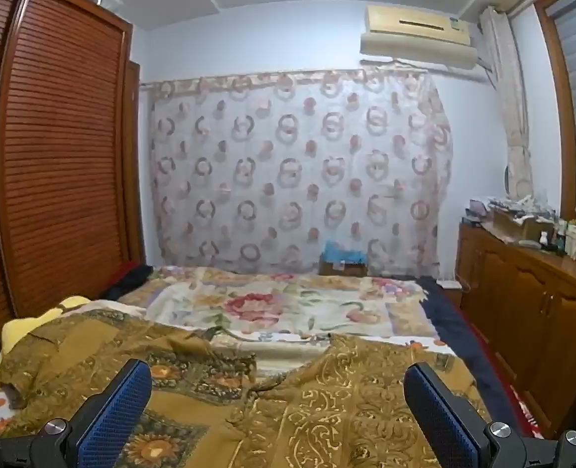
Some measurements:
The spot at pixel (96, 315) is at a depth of 0.4m.
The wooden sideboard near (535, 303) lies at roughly 1.1m from the camera.
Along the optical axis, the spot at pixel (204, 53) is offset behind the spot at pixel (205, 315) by 0.9m.
